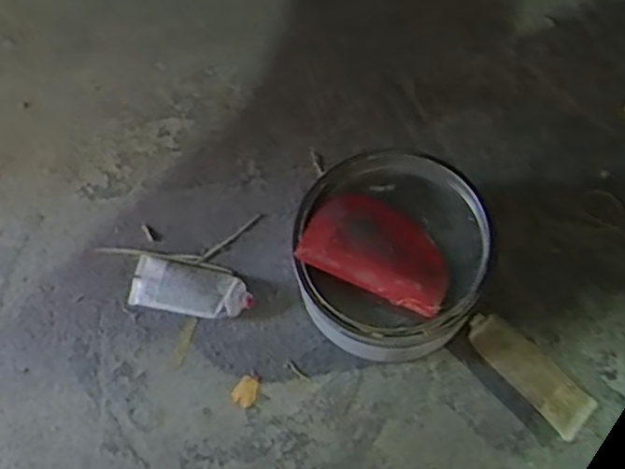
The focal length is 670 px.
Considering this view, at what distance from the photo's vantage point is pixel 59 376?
584mm

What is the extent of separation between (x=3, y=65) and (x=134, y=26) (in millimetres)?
141

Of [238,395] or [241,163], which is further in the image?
[241,163]

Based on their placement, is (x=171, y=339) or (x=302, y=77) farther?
(x=302, y=77)

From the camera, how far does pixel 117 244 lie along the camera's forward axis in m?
0.618

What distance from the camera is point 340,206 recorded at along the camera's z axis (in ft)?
1.695

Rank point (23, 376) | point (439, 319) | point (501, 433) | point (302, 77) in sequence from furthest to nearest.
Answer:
point (302, 77), point (23, 376), point (501, 433), point (439, 319)

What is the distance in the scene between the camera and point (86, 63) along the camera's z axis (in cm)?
68.5

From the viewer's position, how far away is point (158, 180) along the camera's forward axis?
63.7 cm

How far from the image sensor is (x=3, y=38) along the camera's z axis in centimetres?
69.9

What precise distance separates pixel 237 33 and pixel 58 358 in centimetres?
36.1

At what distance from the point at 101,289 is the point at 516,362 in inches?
14.45

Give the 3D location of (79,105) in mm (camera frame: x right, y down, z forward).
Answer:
(-234, -130, 669)

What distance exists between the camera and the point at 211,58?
675 millimetres

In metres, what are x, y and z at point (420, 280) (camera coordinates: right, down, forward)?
(0.079, 0.034, 0.485)

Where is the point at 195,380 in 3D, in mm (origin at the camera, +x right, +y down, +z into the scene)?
(-100, 126, 573)

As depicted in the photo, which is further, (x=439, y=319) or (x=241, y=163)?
(x=241, y=163)

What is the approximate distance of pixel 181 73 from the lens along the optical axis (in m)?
0.671

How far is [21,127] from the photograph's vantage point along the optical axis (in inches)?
26.13

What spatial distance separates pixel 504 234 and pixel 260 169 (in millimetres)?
234

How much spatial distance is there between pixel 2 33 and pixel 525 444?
0.646 metres

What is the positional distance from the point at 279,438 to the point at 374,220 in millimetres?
198

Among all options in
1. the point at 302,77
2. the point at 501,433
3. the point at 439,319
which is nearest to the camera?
the point at 439,319
